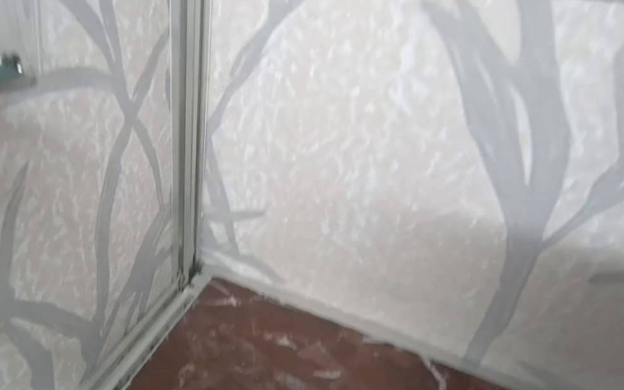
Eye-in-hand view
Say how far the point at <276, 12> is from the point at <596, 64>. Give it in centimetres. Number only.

27.7

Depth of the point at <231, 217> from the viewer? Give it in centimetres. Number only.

57.6

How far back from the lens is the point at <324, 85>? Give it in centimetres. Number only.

48.5

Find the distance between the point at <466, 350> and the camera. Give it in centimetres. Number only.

55.4

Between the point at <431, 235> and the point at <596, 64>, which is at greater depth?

point at <431, 235>

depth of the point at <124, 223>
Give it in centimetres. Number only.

45.6

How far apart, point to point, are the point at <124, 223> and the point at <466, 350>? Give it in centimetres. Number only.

43.1

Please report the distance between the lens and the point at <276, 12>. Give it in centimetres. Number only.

46.7

